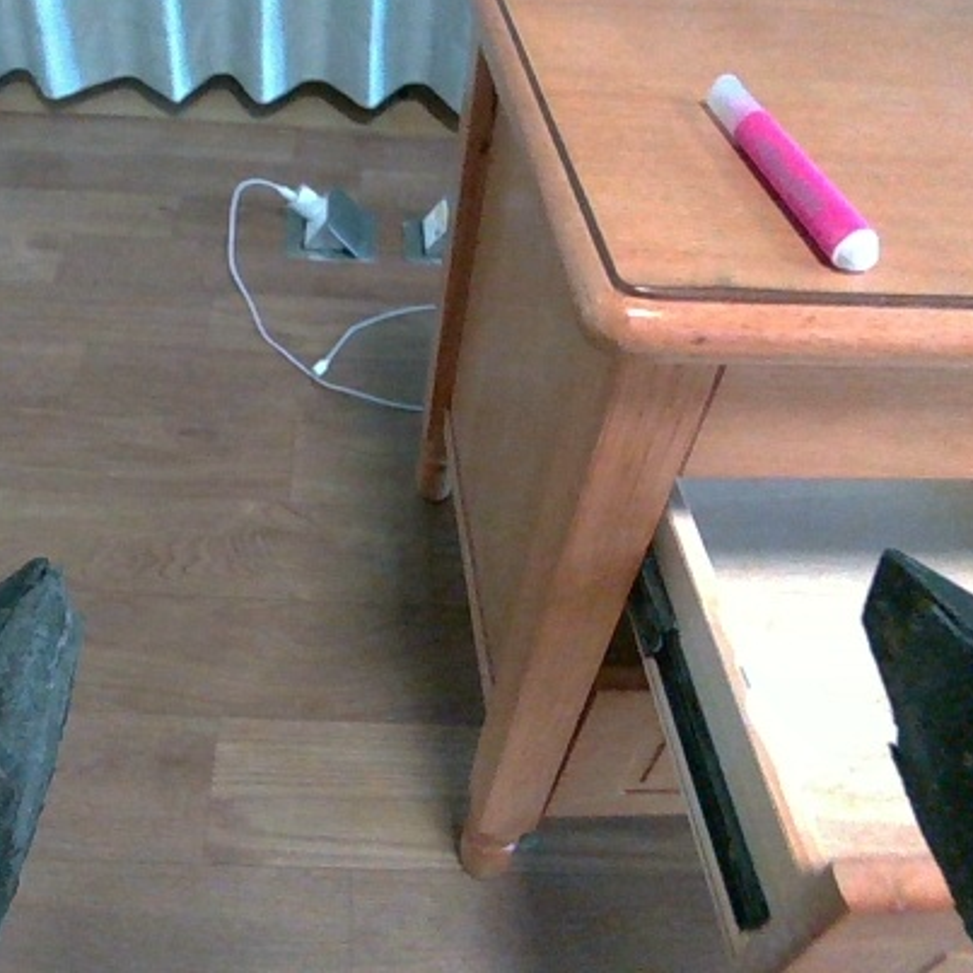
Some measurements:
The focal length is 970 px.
The lateral shift required before the jaws line up with the pink marker at (839, 230) is 16 cm to the right.
To be level with the pink marker at (839, 230), the gripper must still advance 25 cm.
